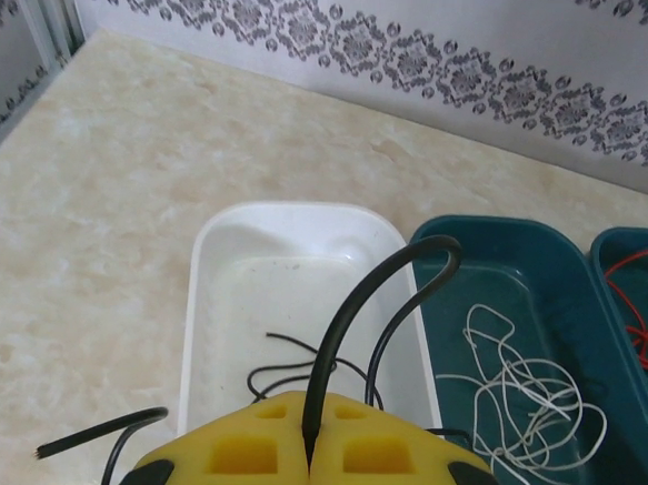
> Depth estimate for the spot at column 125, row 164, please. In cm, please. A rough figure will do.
around 41 cm
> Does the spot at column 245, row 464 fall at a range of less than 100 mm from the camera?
yes
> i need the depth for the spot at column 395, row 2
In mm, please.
around 420 mm
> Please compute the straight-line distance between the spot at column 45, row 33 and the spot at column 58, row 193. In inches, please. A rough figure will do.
around 9 in
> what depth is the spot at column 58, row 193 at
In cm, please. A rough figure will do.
around 38 cm
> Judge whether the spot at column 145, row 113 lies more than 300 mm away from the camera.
yes
